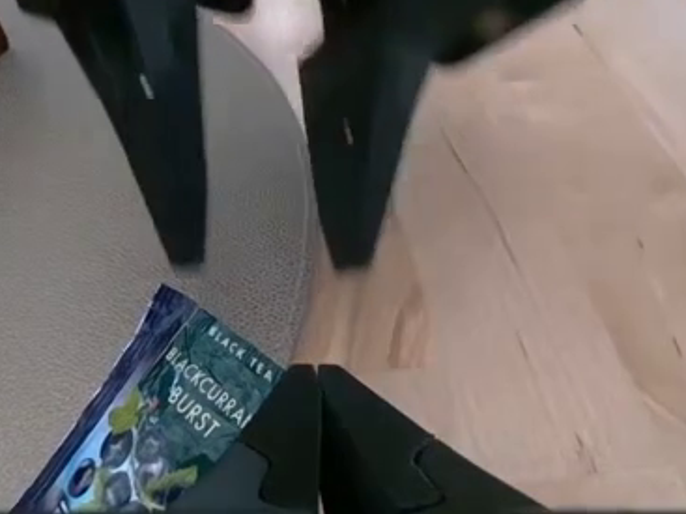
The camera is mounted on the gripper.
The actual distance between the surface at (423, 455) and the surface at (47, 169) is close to 19.7 cm.
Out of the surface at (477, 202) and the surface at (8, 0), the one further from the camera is the surface at (8, 0).
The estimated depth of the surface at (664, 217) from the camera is 20.0 cm.
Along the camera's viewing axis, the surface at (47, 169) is 21.7 cm out.
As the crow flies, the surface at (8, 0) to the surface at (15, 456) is 24.7 cm.
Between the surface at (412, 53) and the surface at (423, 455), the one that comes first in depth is the surface at (423, 455).
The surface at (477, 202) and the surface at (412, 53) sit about 6.8 cm from each other.
